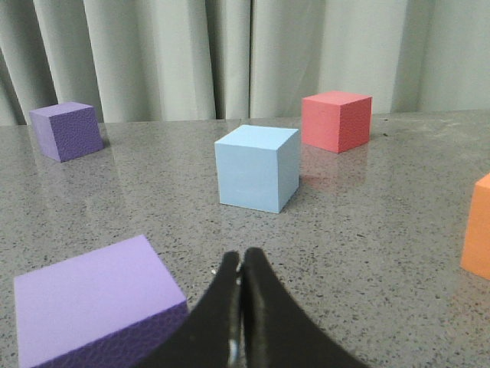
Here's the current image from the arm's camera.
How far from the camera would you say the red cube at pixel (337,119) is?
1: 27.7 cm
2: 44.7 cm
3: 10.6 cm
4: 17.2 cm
2
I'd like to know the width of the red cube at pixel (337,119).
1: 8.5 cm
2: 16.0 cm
1
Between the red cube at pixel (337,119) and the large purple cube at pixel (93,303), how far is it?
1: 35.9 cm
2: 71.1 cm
1
